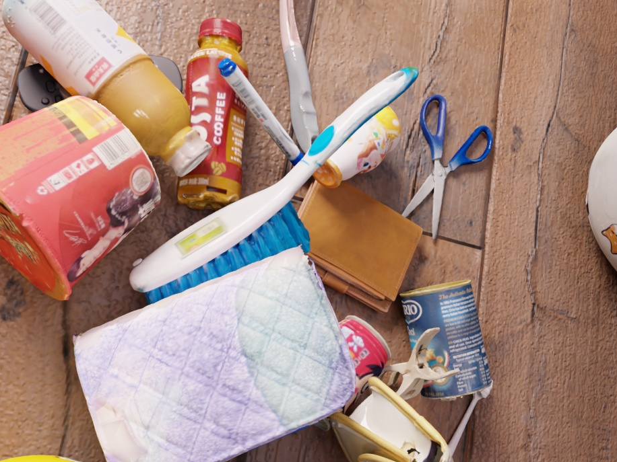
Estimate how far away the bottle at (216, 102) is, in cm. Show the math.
Opposite edges: (221, 18), (208, 209)
Real size across the view ≈ 17.8 cm
Size in the image = √((221 - 208)² + (209 - 18)²) = 191 px
Focal length ≈ 620 px
Distance from the camera = focal length · real size / size in the image = 620 · 17.8 / 191 = 57.8 cm
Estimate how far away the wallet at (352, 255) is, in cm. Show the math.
Opposite edges: (298, 209), (409, 265)
Real size across the view ≈ 12.7 cm
Size in the image = √((409 - 298)² + (265 - 209)²) = 124 px
Distance from the camera = focal length · real size / size in the image = 620 · 12.7 / 124 = 63.5 cm
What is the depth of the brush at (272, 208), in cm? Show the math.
Opposite edges: (132, 288), (417, 75)
Real size across the view ≈ 31.5 cm
Size in the image = √((417 - 132)² + (288 - 75)²) = 356 px
Distance from the camera = focal length · real size / size in the image = 620 · 31.5 / 356 = 54.9 cm
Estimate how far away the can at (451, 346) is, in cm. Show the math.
Opposite edges: (433, 285), (458, 397)
Real size across the view ≈ 11.9 cm
Size in the image = √((458 - 433)² + (397 - 285)²) = 115 px
Distance from the camera = focal length · real size / size in the image = 620 · 11.9 / 115 = 64.2 cm
